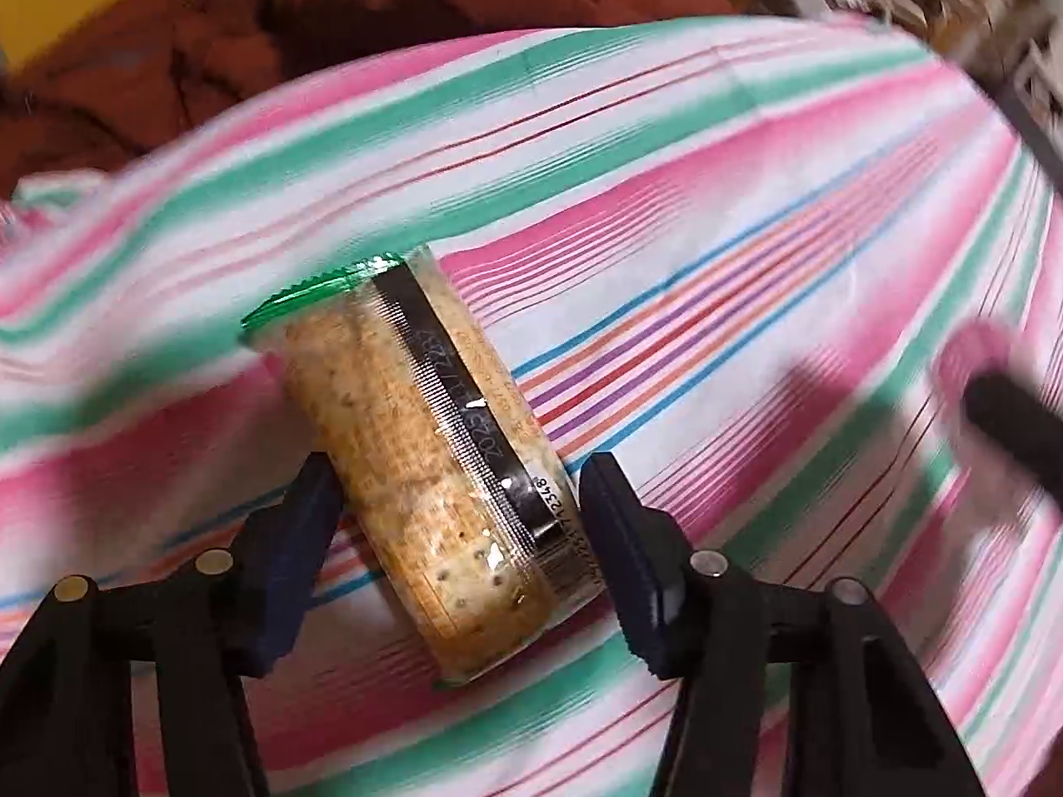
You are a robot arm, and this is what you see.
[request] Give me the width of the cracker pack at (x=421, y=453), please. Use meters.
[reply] About 0.046 m, judging by the image.
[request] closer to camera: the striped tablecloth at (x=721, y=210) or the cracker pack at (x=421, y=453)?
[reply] The cracker pack.
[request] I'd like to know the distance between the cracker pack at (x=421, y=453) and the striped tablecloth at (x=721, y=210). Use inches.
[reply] Roughly 5.3 in.
